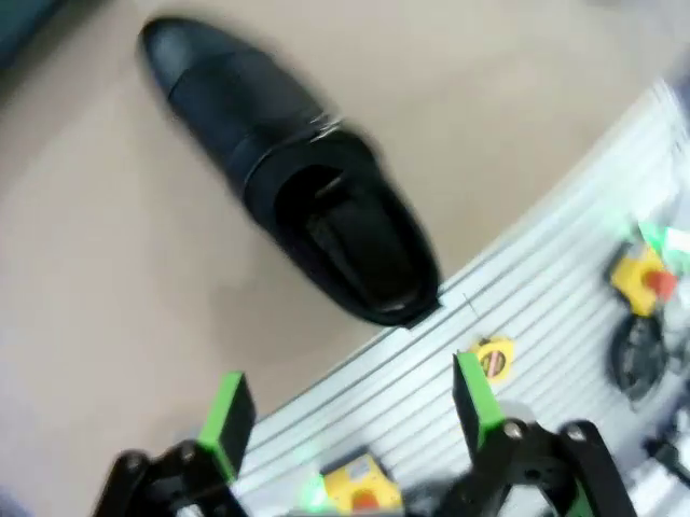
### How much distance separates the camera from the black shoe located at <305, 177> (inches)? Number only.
7.6

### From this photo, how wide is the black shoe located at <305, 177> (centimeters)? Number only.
6.3

